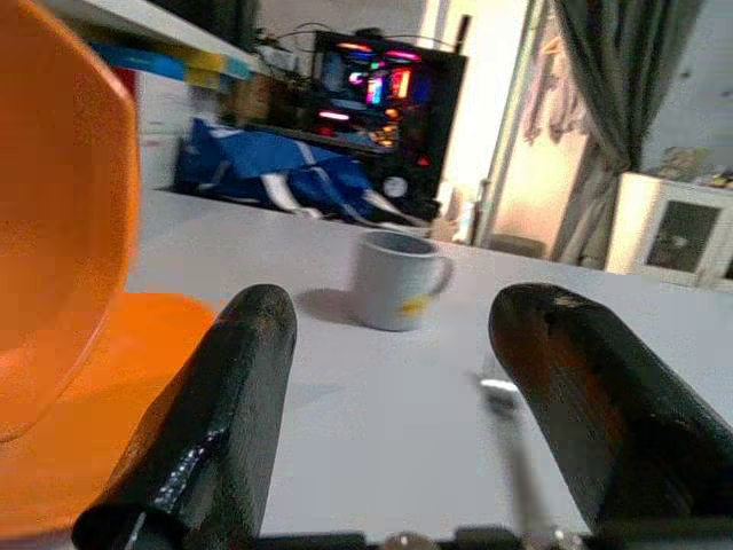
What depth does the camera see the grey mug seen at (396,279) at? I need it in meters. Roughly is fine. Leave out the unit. 0.42
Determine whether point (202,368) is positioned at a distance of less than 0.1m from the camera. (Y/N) Y.
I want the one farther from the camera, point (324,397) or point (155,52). point (155,52)
